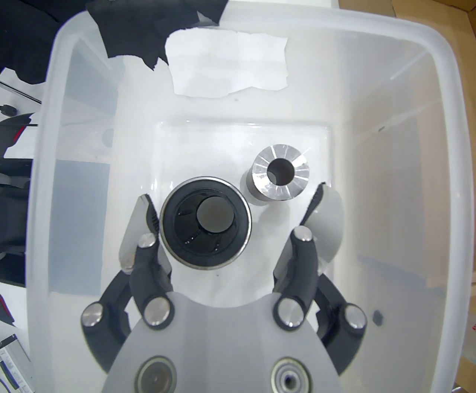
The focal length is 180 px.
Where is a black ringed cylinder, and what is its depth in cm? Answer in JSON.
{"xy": [185, 227], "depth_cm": 10.5}
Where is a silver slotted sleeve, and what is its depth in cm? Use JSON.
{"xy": [261, 175], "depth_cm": 11.9}
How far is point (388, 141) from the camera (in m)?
0.11
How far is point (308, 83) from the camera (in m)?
0.12
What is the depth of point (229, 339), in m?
0.05
